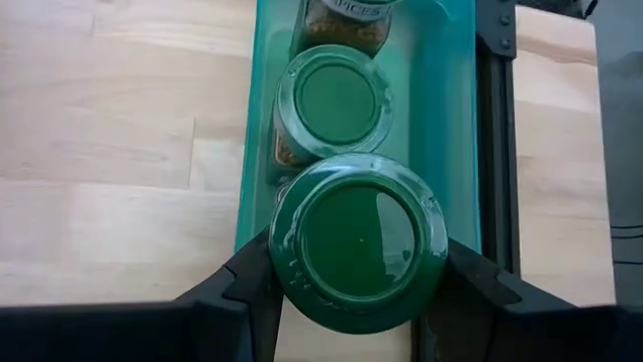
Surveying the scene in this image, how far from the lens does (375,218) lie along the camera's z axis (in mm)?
79

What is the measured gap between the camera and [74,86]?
0.201 meters

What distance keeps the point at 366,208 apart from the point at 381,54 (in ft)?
0.667

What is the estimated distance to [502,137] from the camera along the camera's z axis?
0.811ft

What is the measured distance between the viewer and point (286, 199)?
81 mm

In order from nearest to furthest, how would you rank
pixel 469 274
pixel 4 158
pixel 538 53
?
pixel 469 274, pixel 4 158, pixel 538 53

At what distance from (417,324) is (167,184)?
192 millimetres

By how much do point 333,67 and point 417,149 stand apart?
0.452 feet

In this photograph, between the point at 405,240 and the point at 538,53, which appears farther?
the point at 538,53

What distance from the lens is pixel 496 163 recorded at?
24.1 centimetres

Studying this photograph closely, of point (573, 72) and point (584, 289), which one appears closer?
point (584, 289)

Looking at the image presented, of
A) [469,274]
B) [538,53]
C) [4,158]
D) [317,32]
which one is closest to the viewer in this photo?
[469,274]

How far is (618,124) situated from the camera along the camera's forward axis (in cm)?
141.7

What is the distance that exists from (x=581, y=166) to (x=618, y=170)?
1509mm

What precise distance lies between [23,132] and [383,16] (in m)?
0.214

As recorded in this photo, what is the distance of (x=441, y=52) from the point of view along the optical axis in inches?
8.71

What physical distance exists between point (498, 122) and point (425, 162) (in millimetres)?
70

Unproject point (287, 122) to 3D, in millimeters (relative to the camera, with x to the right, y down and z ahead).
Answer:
(-12, -20, 114)

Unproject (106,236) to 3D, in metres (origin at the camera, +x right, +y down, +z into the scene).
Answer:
(-0.129, 0.033, 0.194)

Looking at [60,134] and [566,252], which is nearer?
[60,134]

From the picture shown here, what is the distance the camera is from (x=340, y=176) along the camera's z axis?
0.080m

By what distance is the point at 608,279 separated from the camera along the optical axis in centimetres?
27.2

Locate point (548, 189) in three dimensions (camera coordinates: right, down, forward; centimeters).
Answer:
(19.0, 0.7, 27.1)
